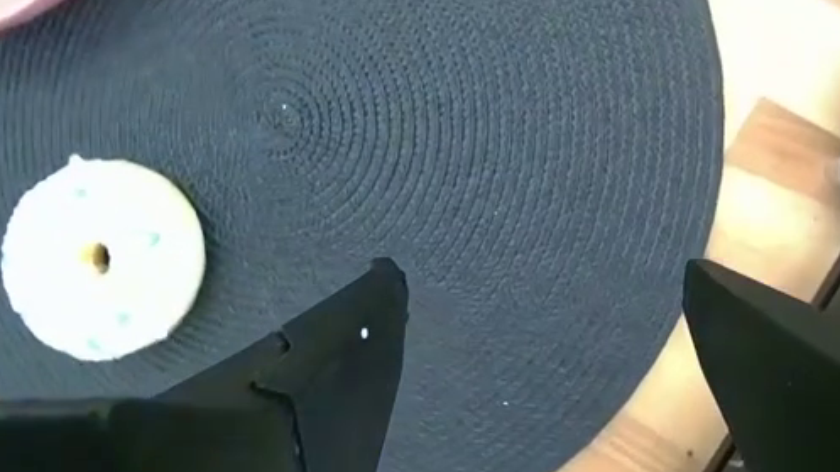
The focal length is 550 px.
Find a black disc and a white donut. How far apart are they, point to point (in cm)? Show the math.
Black disc: at (398, 56), depth ≈ 23.7 cm
White donut: at (105, 239), depth ≈ 22.3 cm
Gap in the image plane ≈ 14.1 cm
Depth gap = 23.7 - 22.3 = 1.4 cm
Total distance = sqrt(gap in the image plane^2 + depth gap^2) = sqrt(14.1^2 + 1.4^2) = 14.2 cm
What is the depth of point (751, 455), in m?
0.08
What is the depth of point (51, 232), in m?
0.23
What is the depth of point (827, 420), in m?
0.07
